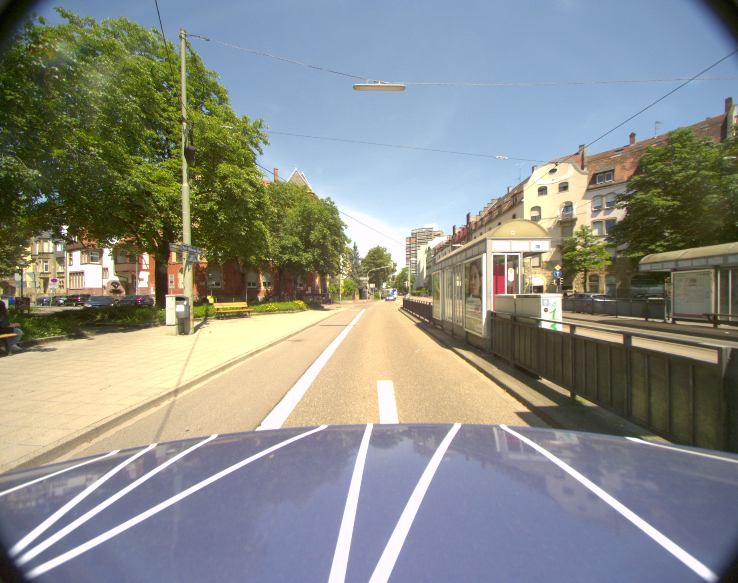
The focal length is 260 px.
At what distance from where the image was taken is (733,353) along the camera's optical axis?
21.8 feet

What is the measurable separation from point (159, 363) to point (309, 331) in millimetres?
6172

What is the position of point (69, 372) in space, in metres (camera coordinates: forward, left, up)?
(5.05, 5.86, -1.52)

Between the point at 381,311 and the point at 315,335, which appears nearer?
the point at 315,335

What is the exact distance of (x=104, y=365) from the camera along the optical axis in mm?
5499

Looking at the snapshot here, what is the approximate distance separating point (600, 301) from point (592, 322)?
5.38 m

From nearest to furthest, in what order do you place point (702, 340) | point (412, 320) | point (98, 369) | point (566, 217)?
point (98, 369) < point (702, 340) < point (412, 320) < point (566, 217)

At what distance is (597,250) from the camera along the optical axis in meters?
31.5

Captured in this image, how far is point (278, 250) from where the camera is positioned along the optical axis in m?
19.2

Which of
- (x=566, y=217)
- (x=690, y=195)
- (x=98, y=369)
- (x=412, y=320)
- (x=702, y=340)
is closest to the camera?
(x=98, y=369)

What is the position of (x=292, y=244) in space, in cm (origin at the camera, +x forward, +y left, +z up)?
(2013, 609, 387)

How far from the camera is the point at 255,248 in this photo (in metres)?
15.4

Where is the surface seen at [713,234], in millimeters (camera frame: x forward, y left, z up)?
(15864, -21015, 3655)

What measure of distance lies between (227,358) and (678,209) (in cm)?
2907

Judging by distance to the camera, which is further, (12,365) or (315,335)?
(315,335)

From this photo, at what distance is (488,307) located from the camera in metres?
5.59

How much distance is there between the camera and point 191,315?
8734mm

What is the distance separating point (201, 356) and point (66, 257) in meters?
60.5

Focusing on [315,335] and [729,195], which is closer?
[315,335]

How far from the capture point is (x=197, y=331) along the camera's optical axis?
1011 centimetres

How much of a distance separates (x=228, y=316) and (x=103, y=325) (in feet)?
15.5

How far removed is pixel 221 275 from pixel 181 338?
27.3m

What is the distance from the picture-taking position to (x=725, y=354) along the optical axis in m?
6.66
